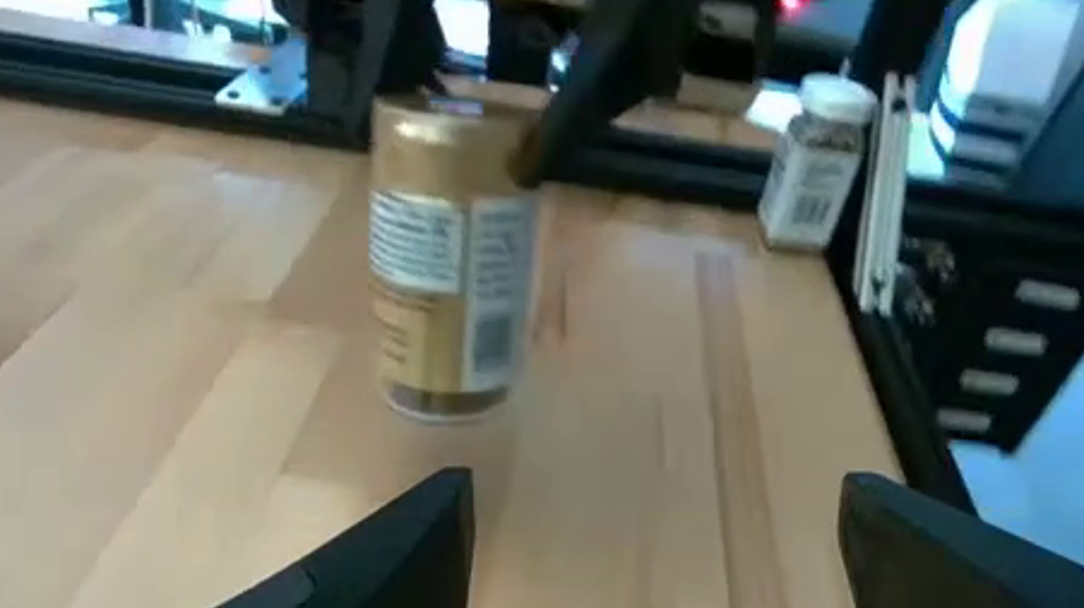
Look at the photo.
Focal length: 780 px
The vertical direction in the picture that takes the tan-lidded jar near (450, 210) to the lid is up.
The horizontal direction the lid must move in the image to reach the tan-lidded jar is left.
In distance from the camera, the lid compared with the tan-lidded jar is farther.
